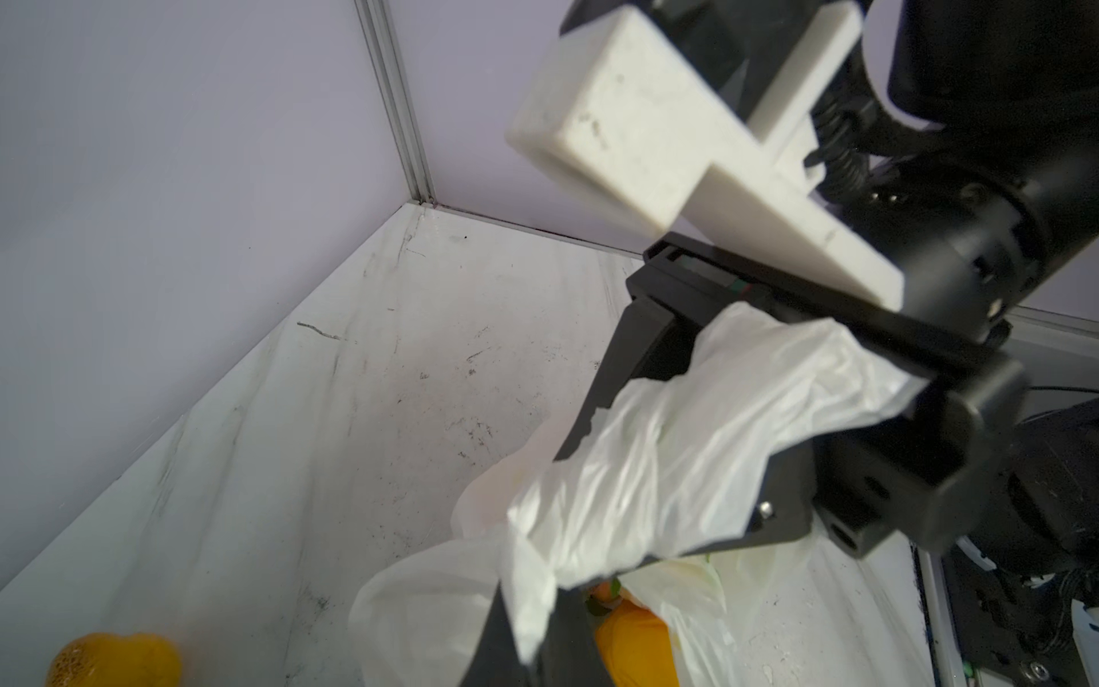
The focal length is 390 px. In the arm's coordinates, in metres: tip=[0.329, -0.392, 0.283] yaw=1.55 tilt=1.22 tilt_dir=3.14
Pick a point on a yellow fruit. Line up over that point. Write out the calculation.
Yellow fruit: at (105, 659)
Going straight down, the gripper lands at: (536, 561)
Gap right in the picture: about -0.281 m
Gap up in the picture: about 0.002 m
Picture right, in the arm's axes = (cos(yaw), sin(yaw)) = (cos(1.55), sin(1.55)) = (0.021, 1.000)
Picture up, in the arm's axes = (-sin(yaw), cos(yaw)) = (-1.000, 0.021)
Move = gap right * picture right + gap up * picture up = -0.281 * (0.021, 1.000) + 0.002 * (-1.000, 0.021) = (-0.008, -0.281) m
Target = tip + move = (0.329, -0.392) + (-0.008, -0.281) = (0.321, -0.673) m
Distance to move = sqrt((-0.008)^2 + (-0.281)^2) = 0.281 m
Lined up already (within 0.02 m)? 0.281 >= 0.02, so no
